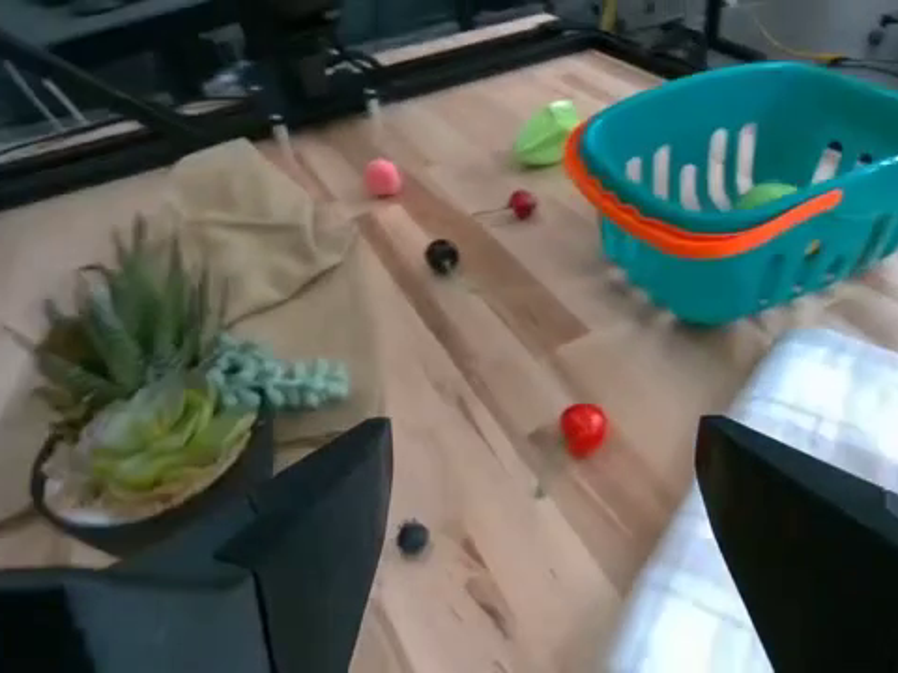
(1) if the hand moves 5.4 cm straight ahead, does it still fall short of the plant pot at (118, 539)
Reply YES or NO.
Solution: YES.
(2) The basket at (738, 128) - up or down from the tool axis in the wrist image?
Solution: Up, in its own frame.
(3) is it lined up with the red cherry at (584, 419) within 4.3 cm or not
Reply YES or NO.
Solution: NO.
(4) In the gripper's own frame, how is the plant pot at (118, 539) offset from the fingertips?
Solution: Go 16.3 cm left, 10.8 cm down and 10.4 cm forward.
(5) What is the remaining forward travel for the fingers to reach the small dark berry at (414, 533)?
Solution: 13.6 cm ahead.
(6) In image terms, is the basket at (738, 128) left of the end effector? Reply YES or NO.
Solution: NO.
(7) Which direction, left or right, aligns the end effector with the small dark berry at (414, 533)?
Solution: The small dark berry at (414, 533)? left.
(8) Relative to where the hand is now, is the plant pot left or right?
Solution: Going by the photo, left.
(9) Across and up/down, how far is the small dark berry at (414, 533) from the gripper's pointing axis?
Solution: Move 4.8 cm left and 12.9 cm down.
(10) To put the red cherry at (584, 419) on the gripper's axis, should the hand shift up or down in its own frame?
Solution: Go down.
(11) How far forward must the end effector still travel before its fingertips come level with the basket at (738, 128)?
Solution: Around 38.7 cm forward.
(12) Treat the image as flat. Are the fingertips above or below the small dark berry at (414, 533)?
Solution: In the image, the fingertips are above the small dark berry at (414, 533).
